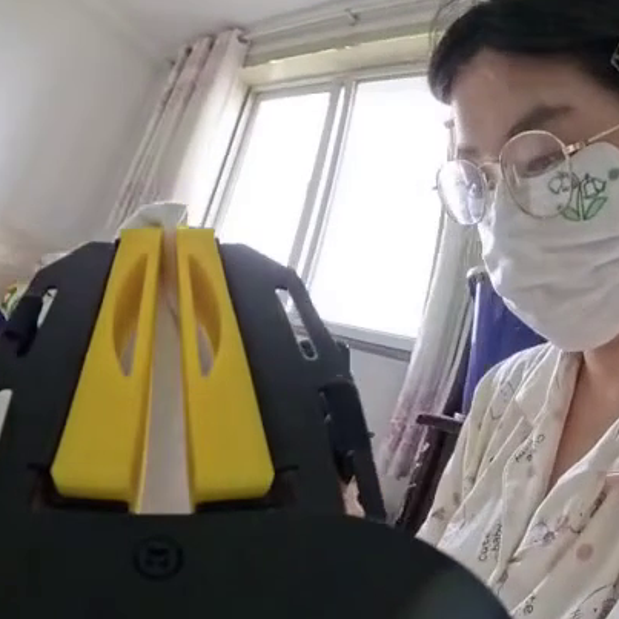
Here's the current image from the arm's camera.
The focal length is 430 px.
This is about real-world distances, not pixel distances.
how far between the point at (162,180) and the point at (281,151)
Answer:
1.10 m
How far off is the point at (374,280) from the point at (392,36)?
Answer:
1.97 m
Is the point at (281,151) located more distant from the camera compared to the point at (392,36)? (Y/N)
Answer:
Y
Any idea how far the point at (318,205) is from the point at (423,483)?
Answer:
2.35 m
How far away does the point at (374,280) sit from the point where this was shot?
Answer:
2.99 m
Please report the distance between the lens and the point at (423,483).
Answer:
1.42 m
